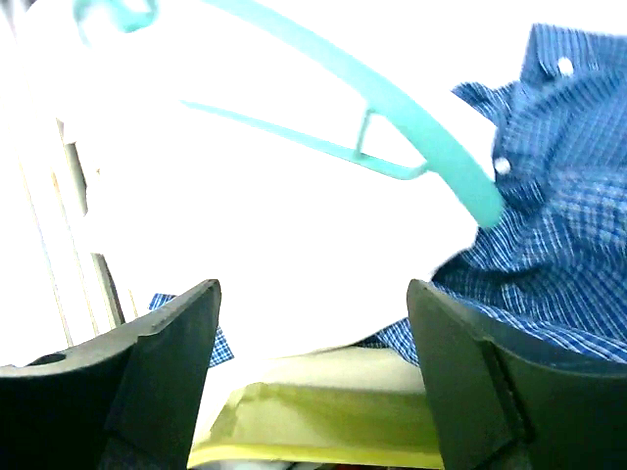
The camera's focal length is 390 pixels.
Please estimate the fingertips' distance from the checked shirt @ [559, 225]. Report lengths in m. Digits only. 0.197
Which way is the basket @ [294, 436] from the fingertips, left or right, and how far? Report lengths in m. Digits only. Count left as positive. 0.014
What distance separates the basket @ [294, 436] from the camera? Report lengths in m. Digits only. 0.258
